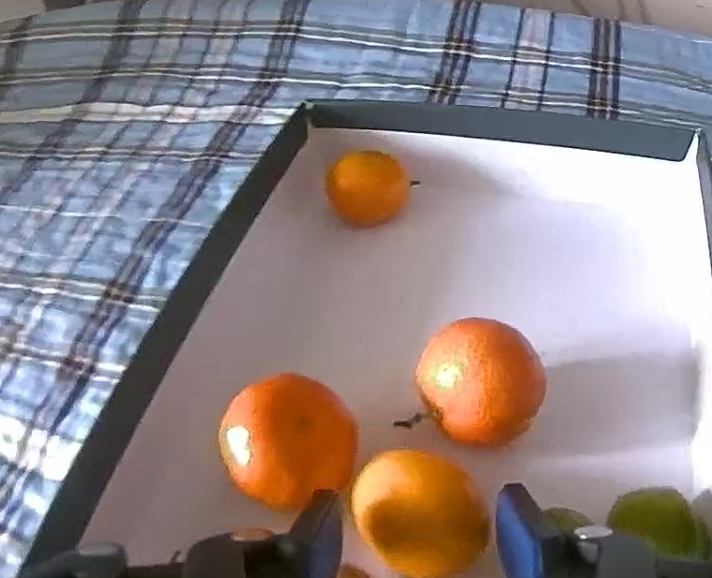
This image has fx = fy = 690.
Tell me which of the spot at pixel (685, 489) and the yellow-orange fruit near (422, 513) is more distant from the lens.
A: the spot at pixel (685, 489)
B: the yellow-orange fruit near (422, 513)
A
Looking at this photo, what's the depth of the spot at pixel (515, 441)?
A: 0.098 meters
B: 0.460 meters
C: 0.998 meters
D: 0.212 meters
D
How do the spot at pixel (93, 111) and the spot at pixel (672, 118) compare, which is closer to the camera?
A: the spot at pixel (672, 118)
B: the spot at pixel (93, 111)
A
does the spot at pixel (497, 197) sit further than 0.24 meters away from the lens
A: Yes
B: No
A
